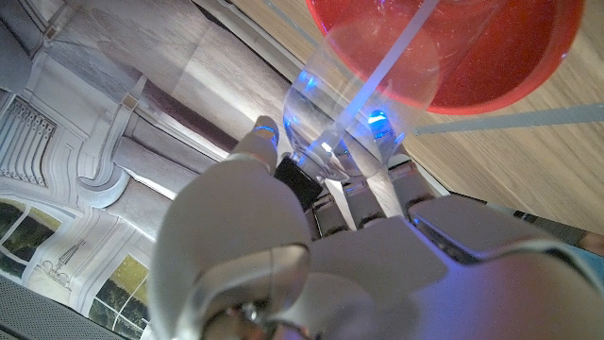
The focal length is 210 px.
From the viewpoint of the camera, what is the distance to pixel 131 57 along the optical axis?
0.422 m

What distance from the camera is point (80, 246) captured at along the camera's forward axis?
57.1cm

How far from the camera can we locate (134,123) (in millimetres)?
438

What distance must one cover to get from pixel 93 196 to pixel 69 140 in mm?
151

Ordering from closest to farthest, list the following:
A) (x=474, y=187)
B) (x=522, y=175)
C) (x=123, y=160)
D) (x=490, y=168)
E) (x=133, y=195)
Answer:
(x=522, y=175) < (x=490, y=168) < (x=474, y=187) < (x=123, y=160) < (x=133, y=195)

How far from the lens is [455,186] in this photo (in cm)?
47.7

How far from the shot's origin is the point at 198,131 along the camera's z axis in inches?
17.93

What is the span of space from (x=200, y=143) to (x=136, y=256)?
1.248 feet

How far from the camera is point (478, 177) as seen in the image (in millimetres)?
364

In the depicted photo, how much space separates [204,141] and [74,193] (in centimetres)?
37.3

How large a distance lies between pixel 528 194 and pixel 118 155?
74.8 centimetres

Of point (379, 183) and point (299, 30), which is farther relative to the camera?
point (379, 183)

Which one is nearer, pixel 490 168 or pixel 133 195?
pixel 490 168

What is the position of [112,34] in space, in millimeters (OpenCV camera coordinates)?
(-379, -267, 417)

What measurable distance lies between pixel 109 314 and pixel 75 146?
42.2 cm

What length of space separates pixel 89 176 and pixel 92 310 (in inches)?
14.11

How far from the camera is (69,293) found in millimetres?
570

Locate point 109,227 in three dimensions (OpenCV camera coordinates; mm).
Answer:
(-542, 120, 584)

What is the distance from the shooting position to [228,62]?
424 millimetres

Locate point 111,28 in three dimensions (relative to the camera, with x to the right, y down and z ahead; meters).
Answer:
(-0.380, -0.277, 0.416)

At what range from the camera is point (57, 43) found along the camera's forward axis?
1.360 ft

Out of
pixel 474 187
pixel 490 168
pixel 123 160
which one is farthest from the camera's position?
pixel 123 160
